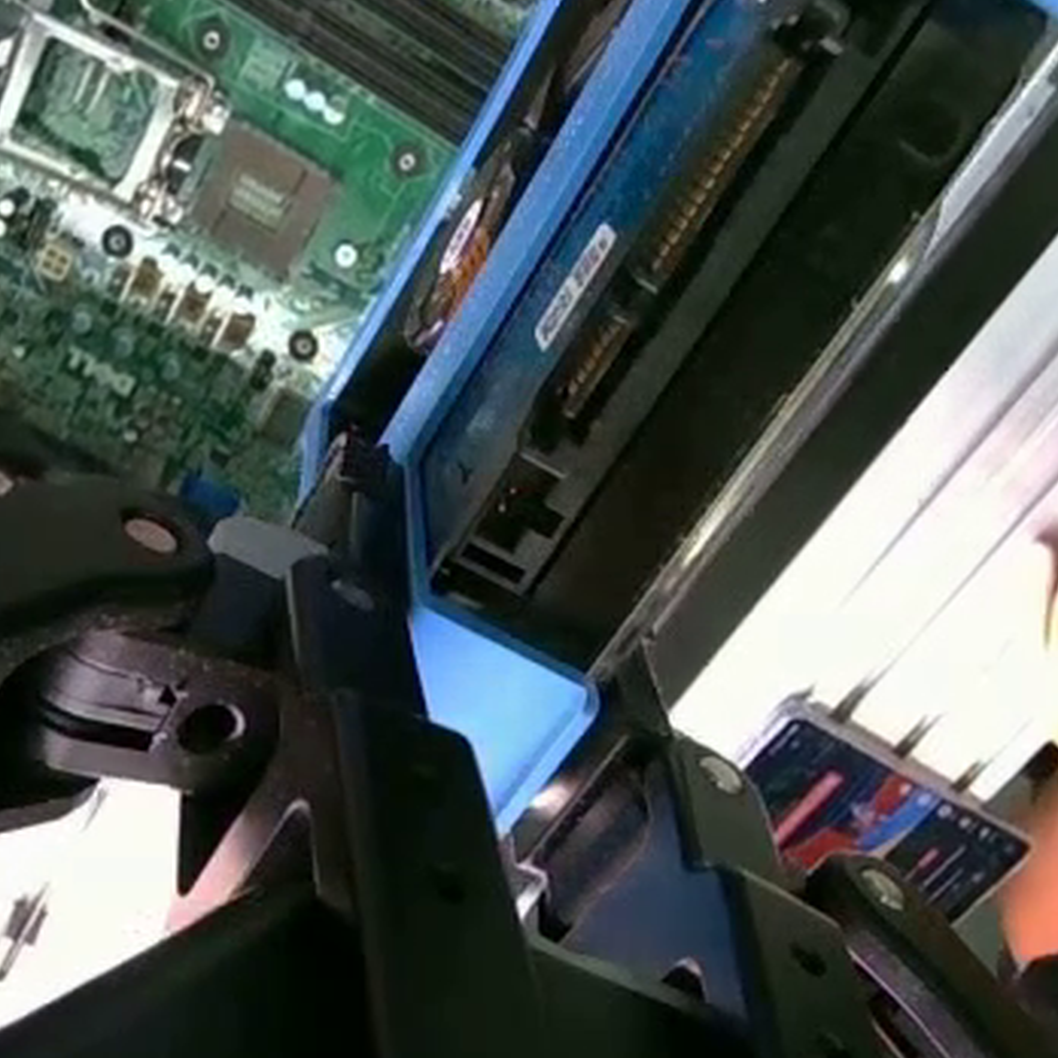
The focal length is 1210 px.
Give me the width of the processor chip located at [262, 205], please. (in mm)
41
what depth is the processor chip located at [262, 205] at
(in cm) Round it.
42
